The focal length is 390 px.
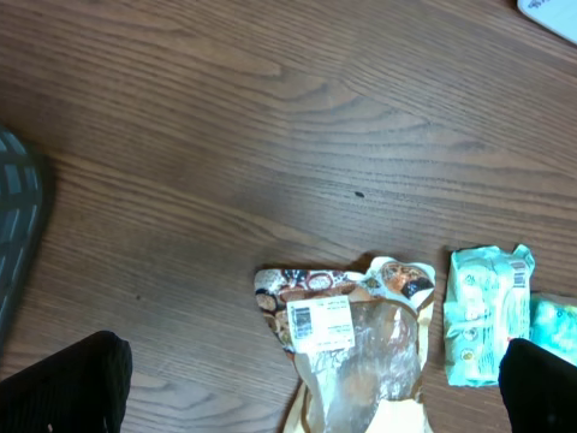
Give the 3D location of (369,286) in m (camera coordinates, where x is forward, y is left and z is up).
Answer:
(0.313, -0.066, -0.057)

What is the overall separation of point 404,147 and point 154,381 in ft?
0.972

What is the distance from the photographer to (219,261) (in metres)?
0.334

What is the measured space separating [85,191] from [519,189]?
37.0 cm

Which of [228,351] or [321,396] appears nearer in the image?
[321,396]

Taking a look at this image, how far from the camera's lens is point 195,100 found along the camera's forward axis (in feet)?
1.046

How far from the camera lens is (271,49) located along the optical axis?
1.037 ft

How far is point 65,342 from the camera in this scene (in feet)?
1.112

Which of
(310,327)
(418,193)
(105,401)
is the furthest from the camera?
(418,193)

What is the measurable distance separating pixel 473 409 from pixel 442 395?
35 mm

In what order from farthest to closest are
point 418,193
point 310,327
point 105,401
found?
point 418,193 → point 310,327 → point 105,401

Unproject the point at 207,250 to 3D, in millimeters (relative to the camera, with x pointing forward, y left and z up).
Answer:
(333, 68, -29)

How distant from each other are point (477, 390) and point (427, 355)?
0.209 ft

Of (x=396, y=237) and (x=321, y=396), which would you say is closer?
(x=321, y=396)

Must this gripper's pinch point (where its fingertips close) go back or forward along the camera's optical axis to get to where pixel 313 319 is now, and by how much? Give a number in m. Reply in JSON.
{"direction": "forward", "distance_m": 0.209}

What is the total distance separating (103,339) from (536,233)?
36.7 cm

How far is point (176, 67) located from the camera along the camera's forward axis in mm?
316

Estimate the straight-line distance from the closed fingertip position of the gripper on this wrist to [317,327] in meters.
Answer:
0.215

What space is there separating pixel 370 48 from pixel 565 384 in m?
0.302

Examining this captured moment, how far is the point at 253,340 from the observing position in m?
0.344

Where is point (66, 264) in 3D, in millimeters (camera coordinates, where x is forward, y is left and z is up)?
(331, 182, -39)

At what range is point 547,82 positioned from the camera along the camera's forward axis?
32.5 cm

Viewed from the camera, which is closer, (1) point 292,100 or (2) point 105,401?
(2) point 105,401

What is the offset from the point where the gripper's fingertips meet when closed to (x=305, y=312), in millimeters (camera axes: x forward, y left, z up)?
(210, -9, -41)

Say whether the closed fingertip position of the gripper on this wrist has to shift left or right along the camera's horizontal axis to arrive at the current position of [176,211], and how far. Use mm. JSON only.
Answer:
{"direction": "left", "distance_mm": 97}

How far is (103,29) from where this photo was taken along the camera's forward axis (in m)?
0.311

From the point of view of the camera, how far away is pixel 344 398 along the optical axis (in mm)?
309
